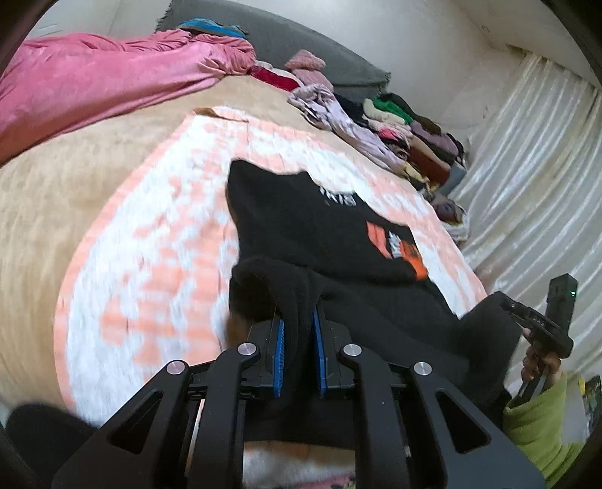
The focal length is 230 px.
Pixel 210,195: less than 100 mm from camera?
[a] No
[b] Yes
a

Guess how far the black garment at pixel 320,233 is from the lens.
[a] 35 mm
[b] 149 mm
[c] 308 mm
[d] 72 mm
c

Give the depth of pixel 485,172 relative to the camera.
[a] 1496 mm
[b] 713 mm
a

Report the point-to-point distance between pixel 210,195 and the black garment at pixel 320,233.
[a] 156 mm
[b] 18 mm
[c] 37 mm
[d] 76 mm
a

